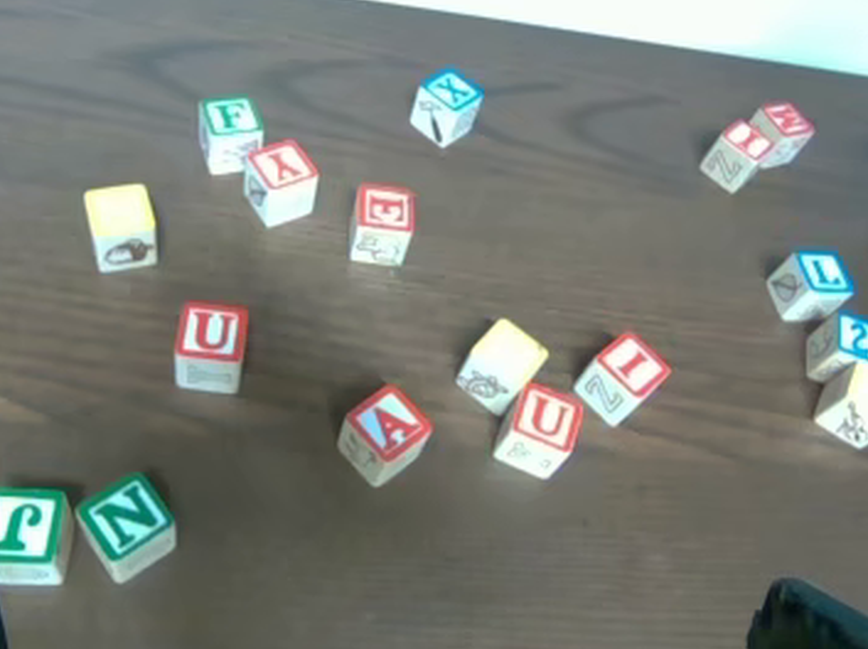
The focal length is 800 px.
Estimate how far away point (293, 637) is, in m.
0.34
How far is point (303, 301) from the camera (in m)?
0.43
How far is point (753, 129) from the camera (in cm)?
55.1
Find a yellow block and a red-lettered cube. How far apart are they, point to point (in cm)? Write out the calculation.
Yellow block: pixel (116, 205), depth ≈ 39.9 cm
Red-lettered cube: pixel (625, 372), depth ≈ 40.1 cm
Difference in the image plane ≈ 26.8 cm
Depth difference = 40.1 - 39.9 = 0.2 cm
Distance = √(difference in the image plane² + depth difference²) = √(26.8² + 0.2²) = 26.8 cm
